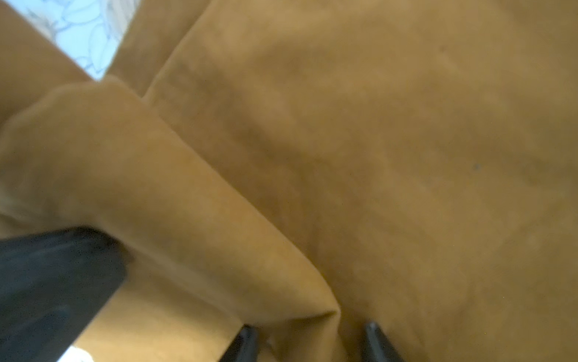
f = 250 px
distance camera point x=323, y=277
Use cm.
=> about 8.8 cm
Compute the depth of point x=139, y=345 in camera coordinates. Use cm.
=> about 10.3 cm
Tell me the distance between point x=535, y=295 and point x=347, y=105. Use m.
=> about 0.086 m
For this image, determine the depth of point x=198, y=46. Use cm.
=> about 9.9 cm
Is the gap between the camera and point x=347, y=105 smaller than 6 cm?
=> no
